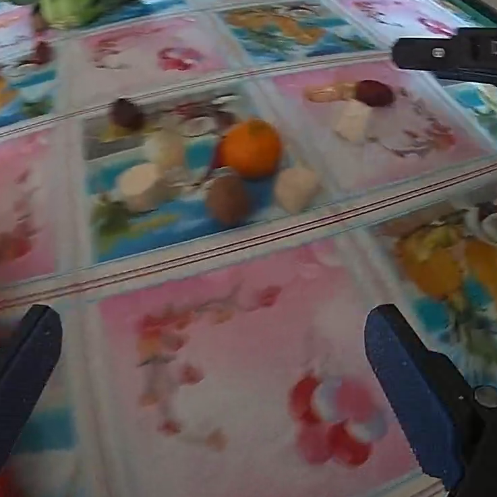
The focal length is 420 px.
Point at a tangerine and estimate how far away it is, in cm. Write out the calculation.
Position in the image: (250, 147)
Opposite edges: (224, 135), (280, 162)
Span in the image = sqrt((280 - 224)^2 + (162 - 135)^2) = 62 px
True span: about 3.5 cm
Depth = focal length * true span / span in the image = 420 * 3.5 / 62 = 23.7 cm
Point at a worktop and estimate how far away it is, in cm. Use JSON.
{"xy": [237, 348], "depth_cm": 17.6}
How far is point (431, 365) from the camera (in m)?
0.076
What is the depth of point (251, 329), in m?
0.182
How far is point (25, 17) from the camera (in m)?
0.451
